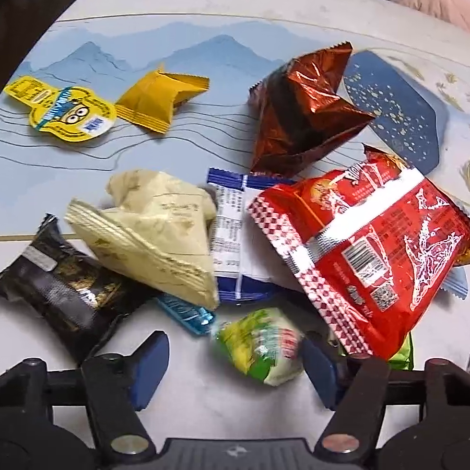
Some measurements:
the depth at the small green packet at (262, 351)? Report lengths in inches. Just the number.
6.2

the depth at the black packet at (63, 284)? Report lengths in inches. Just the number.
5.9

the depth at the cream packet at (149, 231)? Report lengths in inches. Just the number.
5.5

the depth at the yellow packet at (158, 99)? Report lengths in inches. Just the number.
8.9

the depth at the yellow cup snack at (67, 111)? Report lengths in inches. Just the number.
8.8

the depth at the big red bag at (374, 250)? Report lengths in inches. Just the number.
6.1

